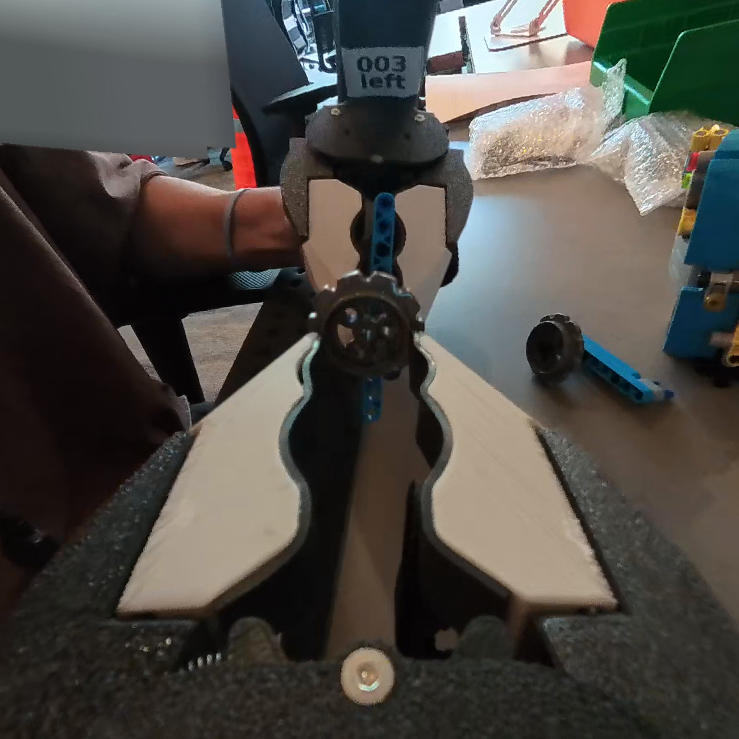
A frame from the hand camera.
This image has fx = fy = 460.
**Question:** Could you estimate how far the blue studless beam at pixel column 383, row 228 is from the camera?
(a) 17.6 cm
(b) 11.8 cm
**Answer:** a

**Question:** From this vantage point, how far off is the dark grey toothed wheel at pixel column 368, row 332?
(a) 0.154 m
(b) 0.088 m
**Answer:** a

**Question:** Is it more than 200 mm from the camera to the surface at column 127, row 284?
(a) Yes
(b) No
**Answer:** a

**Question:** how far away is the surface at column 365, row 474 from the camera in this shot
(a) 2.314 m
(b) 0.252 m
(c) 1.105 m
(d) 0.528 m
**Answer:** b

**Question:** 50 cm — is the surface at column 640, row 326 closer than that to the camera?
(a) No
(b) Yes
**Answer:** b

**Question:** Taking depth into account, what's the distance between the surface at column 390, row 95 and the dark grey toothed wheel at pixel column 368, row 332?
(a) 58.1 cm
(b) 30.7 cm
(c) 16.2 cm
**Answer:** c

